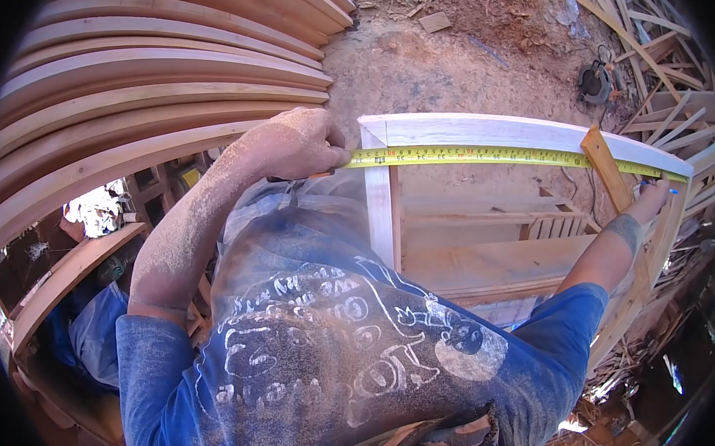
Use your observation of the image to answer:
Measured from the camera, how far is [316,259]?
286mm

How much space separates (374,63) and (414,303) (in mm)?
1116

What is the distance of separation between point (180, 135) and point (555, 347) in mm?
807

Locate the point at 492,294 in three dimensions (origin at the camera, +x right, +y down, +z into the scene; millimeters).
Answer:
(330, 175, 531)

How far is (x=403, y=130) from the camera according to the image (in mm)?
280

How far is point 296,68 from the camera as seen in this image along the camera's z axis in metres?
0.82

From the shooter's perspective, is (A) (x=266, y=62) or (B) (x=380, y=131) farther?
(A) (x=266, y=62)

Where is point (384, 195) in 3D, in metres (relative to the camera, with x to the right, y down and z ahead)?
(0.035, -0.036, 0.323)

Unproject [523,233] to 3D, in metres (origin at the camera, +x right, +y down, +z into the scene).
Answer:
(0.684, 0.044, 0.874)

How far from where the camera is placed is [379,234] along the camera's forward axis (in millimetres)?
346

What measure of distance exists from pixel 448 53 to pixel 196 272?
127.1 cm

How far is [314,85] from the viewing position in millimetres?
972

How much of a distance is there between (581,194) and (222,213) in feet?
5.98

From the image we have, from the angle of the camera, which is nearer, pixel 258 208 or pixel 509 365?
pixel 509 365

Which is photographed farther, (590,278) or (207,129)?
(207,129)

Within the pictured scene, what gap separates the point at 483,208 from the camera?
1.28m

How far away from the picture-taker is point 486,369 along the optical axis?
16.7cm

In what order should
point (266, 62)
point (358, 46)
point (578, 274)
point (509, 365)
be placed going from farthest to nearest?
point (358, 46) → point (266, 62) → point (578, 274) → point (509, 365)

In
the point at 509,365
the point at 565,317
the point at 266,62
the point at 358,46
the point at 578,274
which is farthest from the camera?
the point at 358,46

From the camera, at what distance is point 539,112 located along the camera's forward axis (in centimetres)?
97.9

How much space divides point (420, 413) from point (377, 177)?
26.0 centimetres

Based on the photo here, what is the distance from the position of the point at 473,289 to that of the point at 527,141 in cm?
40.2

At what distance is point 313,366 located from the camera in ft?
0.51
